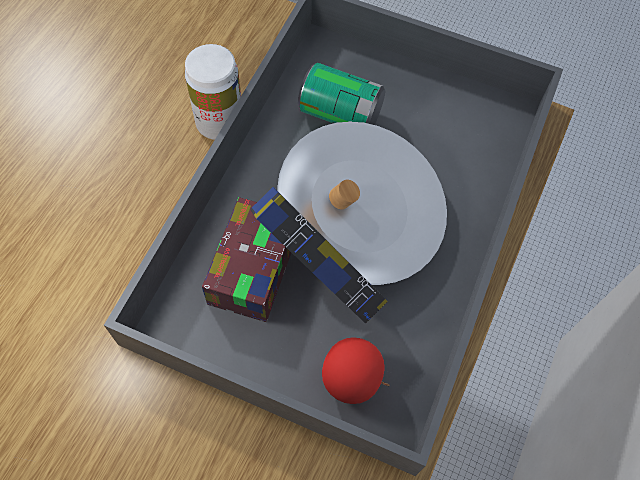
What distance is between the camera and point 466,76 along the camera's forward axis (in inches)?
43.10

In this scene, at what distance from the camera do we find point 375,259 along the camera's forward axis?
0.92m

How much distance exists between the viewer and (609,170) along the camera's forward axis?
6.535ft

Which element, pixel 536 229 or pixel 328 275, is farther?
pixel 536 229

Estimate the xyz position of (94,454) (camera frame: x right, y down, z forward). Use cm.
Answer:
(-26.6, 25.3, 83.3)

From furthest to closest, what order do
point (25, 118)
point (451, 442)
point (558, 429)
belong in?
point (451, 442) → point (558, 429) → point (25, 118)

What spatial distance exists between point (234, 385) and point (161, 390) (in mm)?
113

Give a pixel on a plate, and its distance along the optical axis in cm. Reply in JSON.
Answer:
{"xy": [385, 205], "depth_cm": 95.9}

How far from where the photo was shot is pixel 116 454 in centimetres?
83.4

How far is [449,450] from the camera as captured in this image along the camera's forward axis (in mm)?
1636

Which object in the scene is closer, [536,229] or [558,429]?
[558,429]

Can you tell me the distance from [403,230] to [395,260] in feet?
0.17

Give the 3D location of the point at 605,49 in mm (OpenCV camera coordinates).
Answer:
(885, -591, 2190)

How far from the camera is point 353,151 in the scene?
972mm

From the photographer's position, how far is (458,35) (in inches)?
40.91

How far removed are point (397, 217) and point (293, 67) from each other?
0.31 m

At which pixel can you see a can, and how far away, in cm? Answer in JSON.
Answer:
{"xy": [339, 96], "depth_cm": 98.8}

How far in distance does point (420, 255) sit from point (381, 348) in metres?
0.13

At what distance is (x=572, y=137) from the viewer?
2039 millimetres
